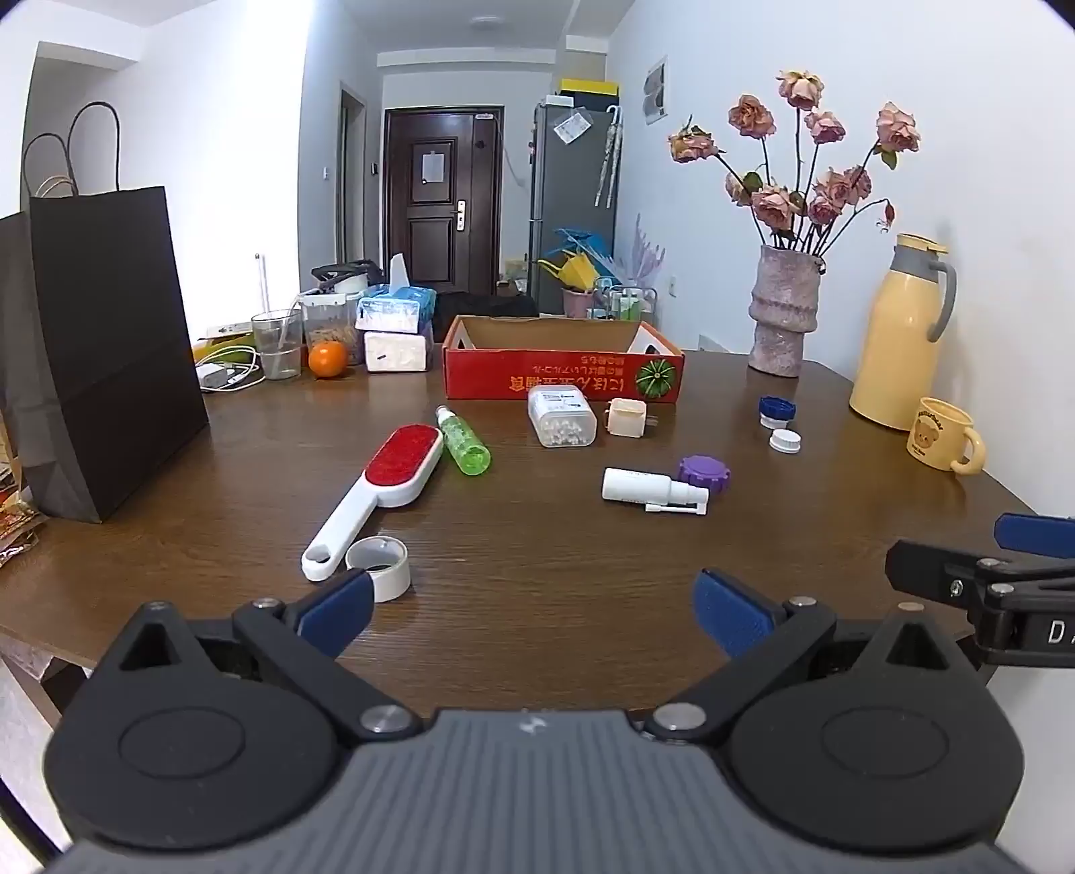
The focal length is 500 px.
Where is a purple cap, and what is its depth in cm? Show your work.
Location: (704, 473)
Opposite edges: (679, 462), (729, 482)
Size in pixels = sqrt((729 - 679)^2 + (482 - 462)^2) = 54 px
Real size ≈ 5.4 cm
Depth = focal length * real size / size in pixels = 500 * 5.4 / 54 = 50.0 cm
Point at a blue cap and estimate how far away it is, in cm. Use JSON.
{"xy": [778, 409], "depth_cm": 60.6}
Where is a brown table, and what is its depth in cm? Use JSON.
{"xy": [538, 538], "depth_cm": 39.8}
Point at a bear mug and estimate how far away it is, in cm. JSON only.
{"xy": [944, 436], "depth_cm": 51.6}
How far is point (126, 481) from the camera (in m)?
0.399
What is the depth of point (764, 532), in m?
0.412
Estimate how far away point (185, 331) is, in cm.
50.9
